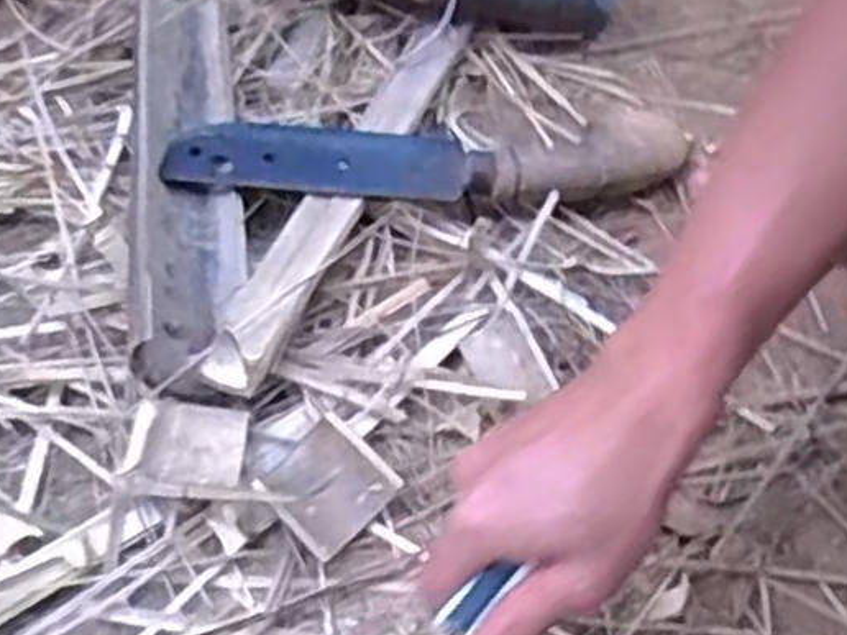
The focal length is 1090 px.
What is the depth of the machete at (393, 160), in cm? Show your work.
Opposite edges: (159, 171), (690, 157)
Real span ≈ 38.4 cm
Span in the image = sqrt((690 - 159)^2 + (171 - 157)^2) = 531 px
Distance from the camera = focal length * real span / span in the image = 1090 * 38.4 / 531 = 78.8 cm
